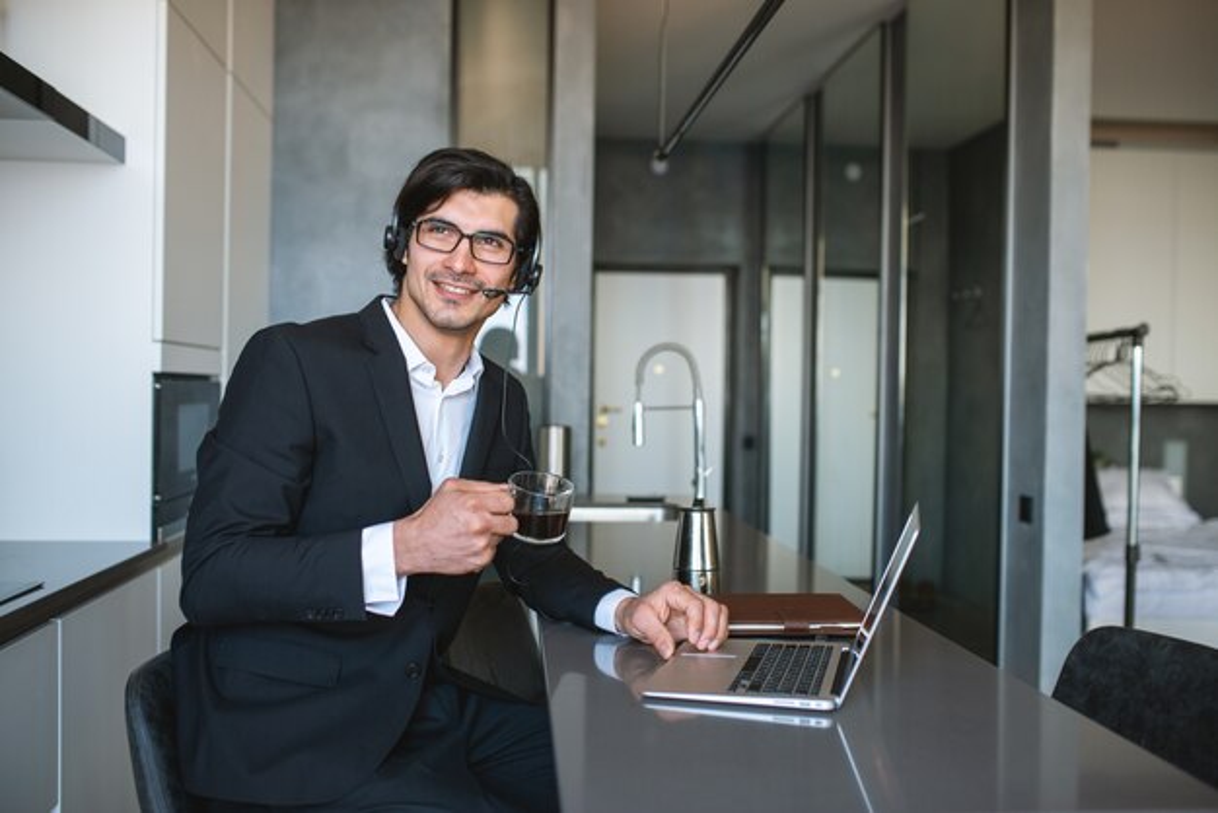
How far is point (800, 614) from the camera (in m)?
1.73
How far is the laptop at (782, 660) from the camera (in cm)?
135.0
